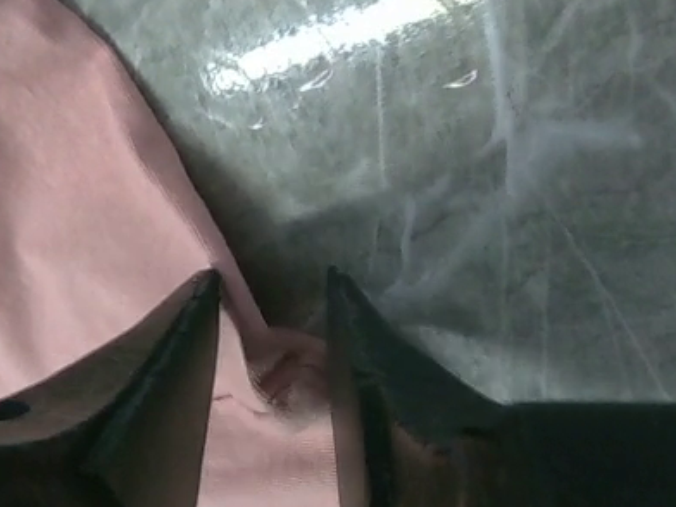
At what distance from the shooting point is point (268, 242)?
0.16 metres

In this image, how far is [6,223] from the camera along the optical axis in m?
0.19

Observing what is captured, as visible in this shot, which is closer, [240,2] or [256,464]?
[240,2]

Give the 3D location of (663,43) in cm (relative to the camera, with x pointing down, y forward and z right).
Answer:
(-3.2, 10.4, 5.0)

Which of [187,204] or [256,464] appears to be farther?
[256,464]

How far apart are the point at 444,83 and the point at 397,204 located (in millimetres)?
27

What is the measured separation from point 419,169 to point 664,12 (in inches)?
1.93

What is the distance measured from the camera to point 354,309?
11.8cm

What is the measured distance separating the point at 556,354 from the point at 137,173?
0.10 meters

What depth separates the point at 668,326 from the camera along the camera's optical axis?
4.88 inches

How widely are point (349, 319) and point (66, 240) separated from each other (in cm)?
10.6

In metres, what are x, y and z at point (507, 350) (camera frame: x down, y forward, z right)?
(0.019, 0.141, 0.034)

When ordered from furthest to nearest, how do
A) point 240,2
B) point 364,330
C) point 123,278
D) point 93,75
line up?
point 123,278, point 93,75, point 240,2, point 364,330

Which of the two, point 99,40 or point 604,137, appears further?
point 99,40

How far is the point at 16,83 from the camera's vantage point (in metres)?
0.16

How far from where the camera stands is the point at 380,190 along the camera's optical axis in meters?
0.14

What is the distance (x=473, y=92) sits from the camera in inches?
4.73

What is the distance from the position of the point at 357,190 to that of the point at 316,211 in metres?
0.01

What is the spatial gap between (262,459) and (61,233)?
0.273 feet

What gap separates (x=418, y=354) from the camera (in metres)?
0.10

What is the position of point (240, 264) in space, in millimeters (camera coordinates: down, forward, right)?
(3, 164, -24)

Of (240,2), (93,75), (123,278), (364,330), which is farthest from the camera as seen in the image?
(123,278)

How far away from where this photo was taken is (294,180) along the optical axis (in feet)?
0.48
